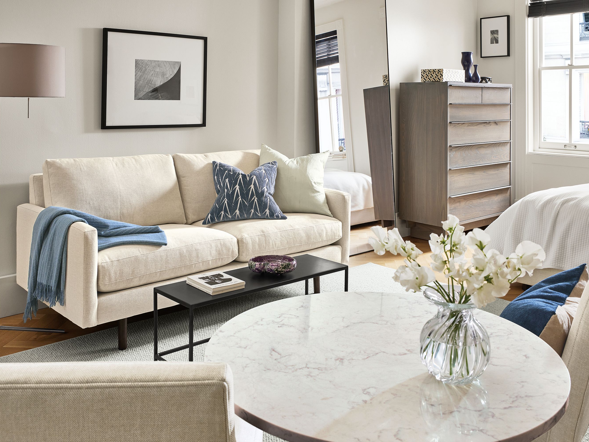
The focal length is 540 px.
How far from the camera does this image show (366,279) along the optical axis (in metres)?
3.89

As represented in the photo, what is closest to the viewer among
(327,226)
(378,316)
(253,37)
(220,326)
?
(378,316)

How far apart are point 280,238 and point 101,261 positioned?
3.65 ft

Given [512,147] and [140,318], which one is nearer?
[140,318]

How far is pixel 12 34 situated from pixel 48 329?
170 cm

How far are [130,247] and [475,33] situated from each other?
4.58 metres

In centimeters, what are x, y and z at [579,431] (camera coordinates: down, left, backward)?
(50, -68, -130)

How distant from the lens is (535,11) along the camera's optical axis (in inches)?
210

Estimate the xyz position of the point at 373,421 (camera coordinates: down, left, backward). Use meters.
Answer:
(0.40, -0.16, -1.10)

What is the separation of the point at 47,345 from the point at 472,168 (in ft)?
12.5

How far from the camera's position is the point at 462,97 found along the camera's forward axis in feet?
15.6

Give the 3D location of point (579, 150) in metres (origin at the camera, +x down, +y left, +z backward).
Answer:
(-0.69, -2.79, -5.29)

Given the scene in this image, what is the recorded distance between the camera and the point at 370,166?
4722 millimetres

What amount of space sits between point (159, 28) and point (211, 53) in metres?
0.44

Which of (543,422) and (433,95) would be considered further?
(433,95)

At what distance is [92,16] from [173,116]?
2.66 ft

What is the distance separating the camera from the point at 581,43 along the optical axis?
17.0 ft

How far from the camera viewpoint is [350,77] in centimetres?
456

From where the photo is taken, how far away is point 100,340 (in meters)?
2.86

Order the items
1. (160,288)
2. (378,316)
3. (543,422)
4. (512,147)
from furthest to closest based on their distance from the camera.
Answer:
(512,147) → (160,288) → (378,316) → (543,422)

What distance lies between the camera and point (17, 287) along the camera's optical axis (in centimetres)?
331

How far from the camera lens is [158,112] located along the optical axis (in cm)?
380
